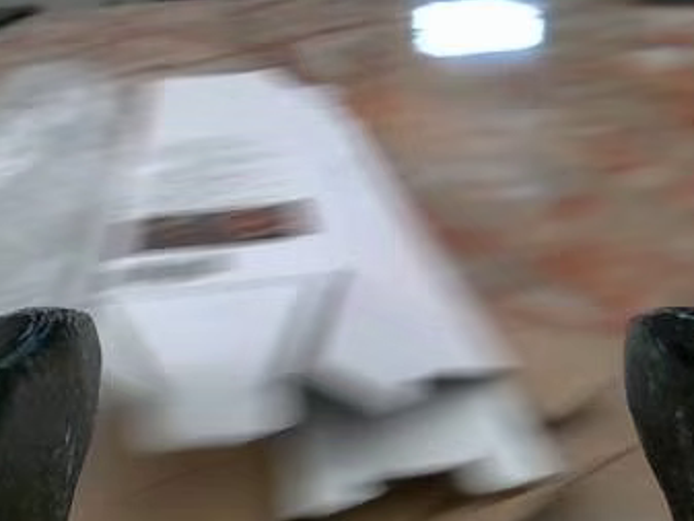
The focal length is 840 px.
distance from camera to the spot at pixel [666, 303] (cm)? around 28.7 centimeters
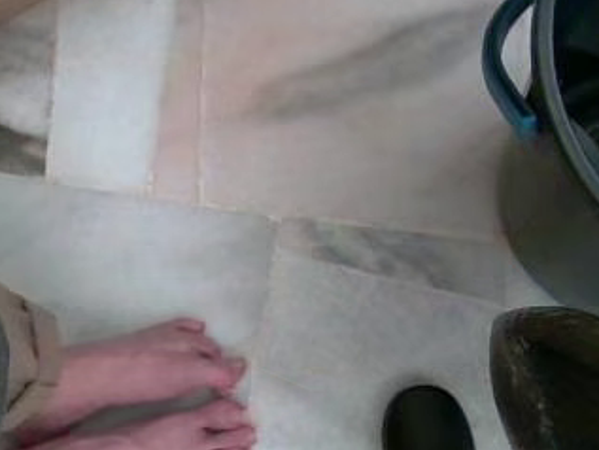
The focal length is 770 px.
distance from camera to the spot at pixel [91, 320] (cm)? around 66.9 centimeters
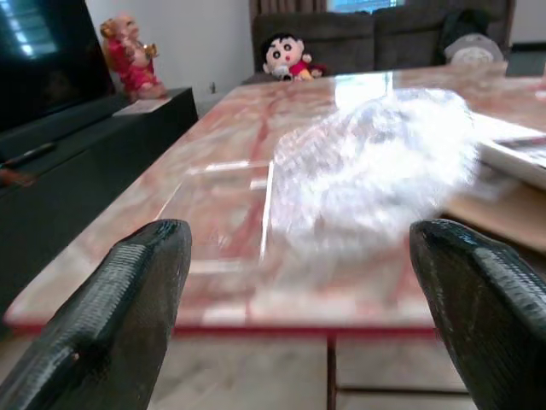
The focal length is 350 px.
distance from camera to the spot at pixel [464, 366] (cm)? around 7.6 centimeters
